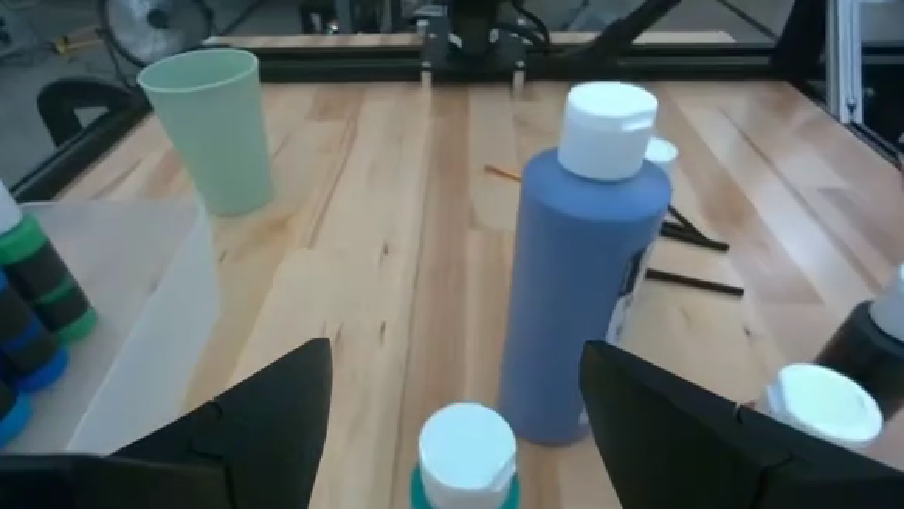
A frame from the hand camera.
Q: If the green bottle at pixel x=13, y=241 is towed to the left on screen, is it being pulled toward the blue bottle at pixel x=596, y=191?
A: no
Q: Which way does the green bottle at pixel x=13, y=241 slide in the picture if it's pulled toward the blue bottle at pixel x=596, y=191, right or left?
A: right
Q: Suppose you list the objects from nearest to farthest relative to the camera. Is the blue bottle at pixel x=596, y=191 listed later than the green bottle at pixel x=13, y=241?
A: no
